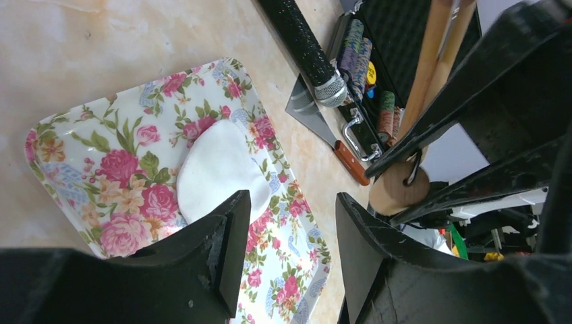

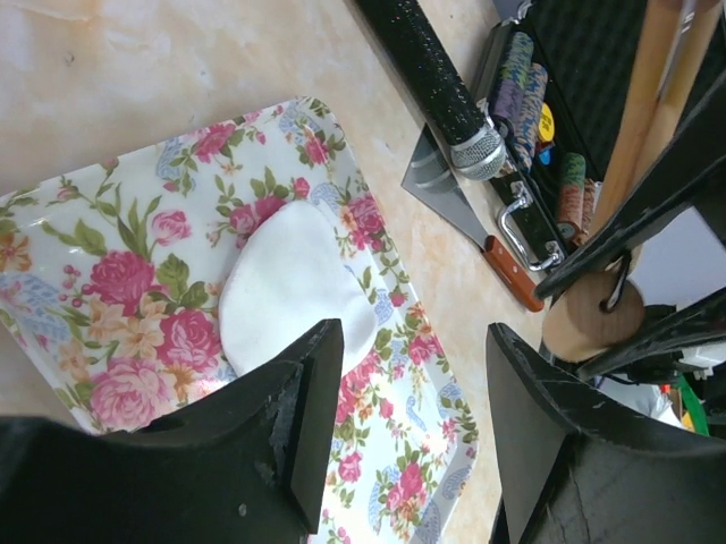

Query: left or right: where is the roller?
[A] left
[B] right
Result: B
